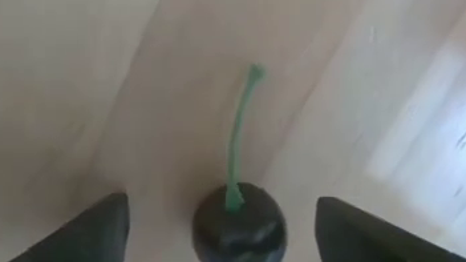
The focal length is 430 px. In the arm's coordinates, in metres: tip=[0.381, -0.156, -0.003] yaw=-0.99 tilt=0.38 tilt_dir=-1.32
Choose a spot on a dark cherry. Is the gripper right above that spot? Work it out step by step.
Dark cherry: at (238, 234)
Where the gripper would land: (213, 219)
Offset right in the picture ≈ 0.004 m
Offset up in the picture ≈ 0.000 m
Picture right, in the arm's axes = (cos(yaw), sin(yaw)) = (cos(-0.99), sin(-0.99)) = (0.549, -0.836)
Picture up, in the arm's axes = (-sin(yaw), cos(yaw)) = (0.836, 0.549)
Move = offset right × picture right + offset up × picture up = 0.004 × (0.549, -0.836) + 0.000 × (0.836, 0.549) = (0.002, -0.003) m
Target = tip + move = (0.381, -0.156) + (0.002, -0.003) = (0.383, -0.159) m
Distance to move = √(0.002² + (-0.003)²) = 0.004 m
Lined up (within 0.02 m)? 0.004 < 0.02, so yes
